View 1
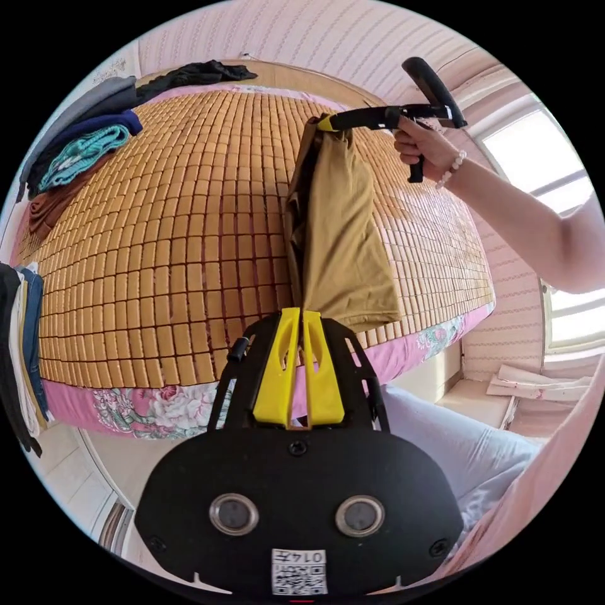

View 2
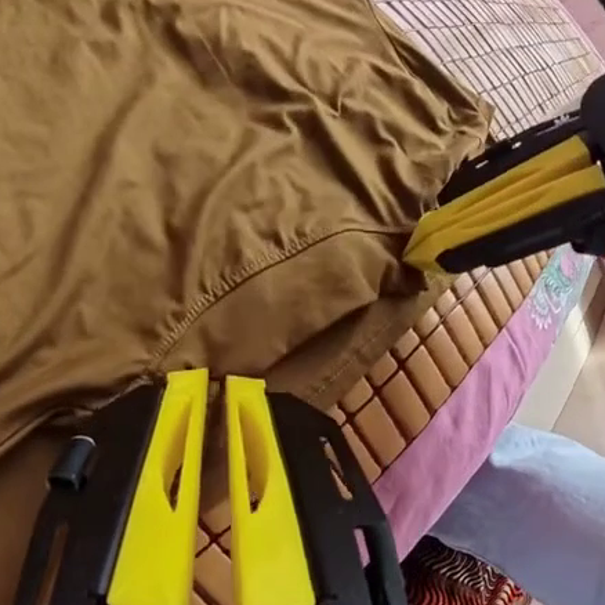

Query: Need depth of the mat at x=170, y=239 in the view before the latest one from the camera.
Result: Around 22.2 centimeters.
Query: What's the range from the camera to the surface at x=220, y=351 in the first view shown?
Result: I'd estimate 23.7 centimeters.
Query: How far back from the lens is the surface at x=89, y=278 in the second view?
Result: Somewhere near 16.9 centimeters.
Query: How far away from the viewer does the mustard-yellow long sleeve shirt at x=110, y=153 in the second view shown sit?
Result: 18.2 centimeters, roughly.
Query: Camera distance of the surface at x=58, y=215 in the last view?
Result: The surface at x=58, y=215 in the last view sits about 16.8 centimeters away.
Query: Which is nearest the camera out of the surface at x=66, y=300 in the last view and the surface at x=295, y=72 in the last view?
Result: The surface at x=66, y=300 in the last view is closest.
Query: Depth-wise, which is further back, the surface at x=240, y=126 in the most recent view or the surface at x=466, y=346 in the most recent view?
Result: The surface at x=466, y=346 in the most recent view is deeper.
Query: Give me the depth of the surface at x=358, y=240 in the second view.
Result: 23.7 centimeters from the camera.
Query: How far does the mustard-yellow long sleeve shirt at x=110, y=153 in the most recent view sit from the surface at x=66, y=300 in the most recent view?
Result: Approximately 8.1 centimeters.
